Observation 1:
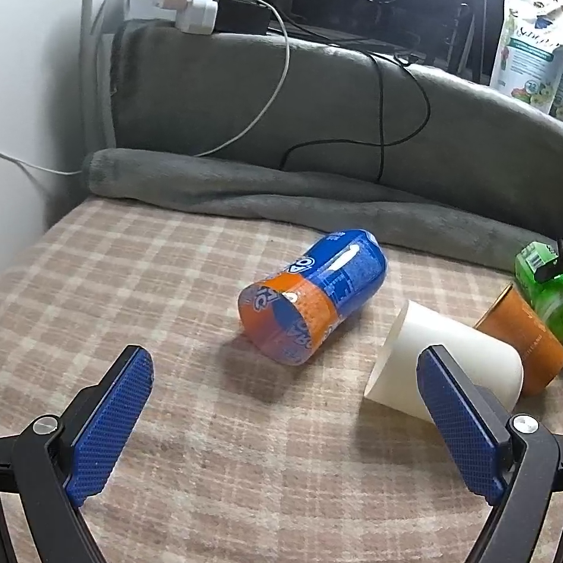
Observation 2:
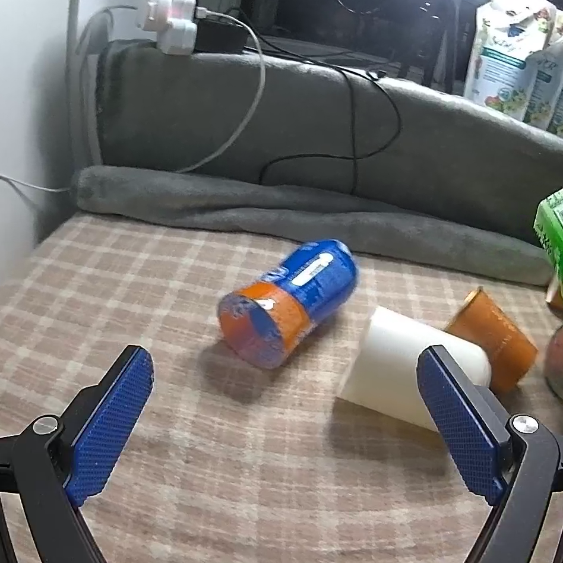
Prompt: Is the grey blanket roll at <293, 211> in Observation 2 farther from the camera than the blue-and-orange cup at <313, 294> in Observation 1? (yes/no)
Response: yes

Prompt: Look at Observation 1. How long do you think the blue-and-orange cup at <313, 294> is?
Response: about 12.5 cm

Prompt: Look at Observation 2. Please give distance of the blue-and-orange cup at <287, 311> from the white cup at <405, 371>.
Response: about 9.0 cm

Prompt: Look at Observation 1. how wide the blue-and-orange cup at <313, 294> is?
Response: about 5.5 cm

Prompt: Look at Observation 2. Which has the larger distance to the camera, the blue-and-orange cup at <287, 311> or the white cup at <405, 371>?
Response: the blue-and-orange cup

